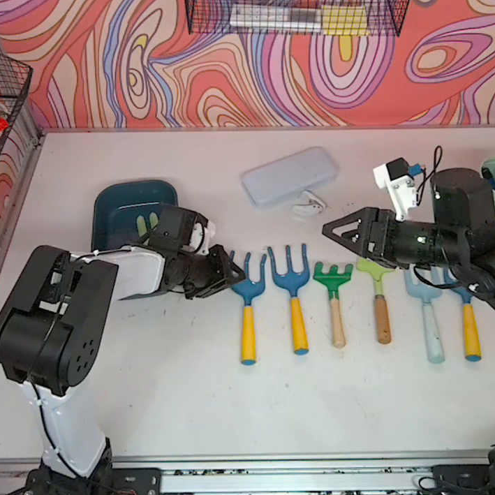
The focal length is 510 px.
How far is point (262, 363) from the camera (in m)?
0.880
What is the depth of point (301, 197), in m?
1.089
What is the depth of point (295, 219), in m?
1.067
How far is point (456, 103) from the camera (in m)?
1.232
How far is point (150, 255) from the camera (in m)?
0.704
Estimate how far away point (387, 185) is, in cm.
71.0
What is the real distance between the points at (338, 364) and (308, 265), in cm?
19.3
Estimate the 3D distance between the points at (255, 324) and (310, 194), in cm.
30.7
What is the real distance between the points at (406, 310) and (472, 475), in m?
0.270
